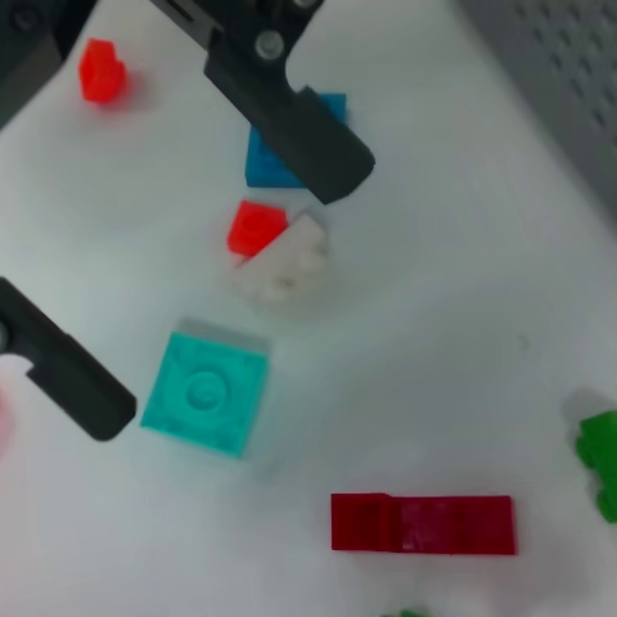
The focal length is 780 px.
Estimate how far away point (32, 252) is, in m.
0.274
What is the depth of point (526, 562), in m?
0.216
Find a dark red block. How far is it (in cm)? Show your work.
Location: (383, 523)
Endpoints: (331, 522), (514, 526)
Apparent span = sqrt((514 - 331)^2 + (526 - 522)^2) = 183 px
Physical span ≈ 4.8 cm
Depth = focal length * physical span / apparent span = 780 * 4.8 / 183 = 20.5 cm
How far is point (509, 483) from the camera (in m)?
0.224
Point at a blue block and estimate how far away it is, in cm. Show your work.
Location: (207, 392)
Endpoints: (159, 376), (256, 408)
Apparent span = sqrt((256 - 159)^2 + (408 - 376)^2) = 102 px
Physical span ≈ 3.2 cm
Depth = focal length * physical span / apparent span = 780 * 3.2 / 102 = 24.5 cm
